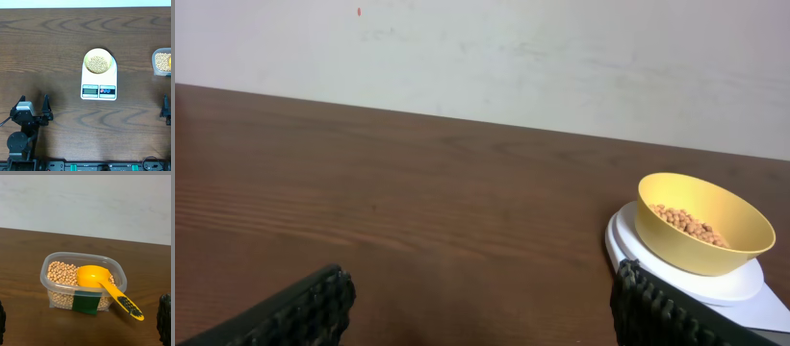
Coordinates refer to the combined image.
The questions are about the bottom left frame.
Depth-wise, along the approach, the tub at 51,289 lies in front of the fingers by 13.7 cm.
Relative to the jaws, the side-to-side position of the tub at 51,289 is 4.4 cm left.
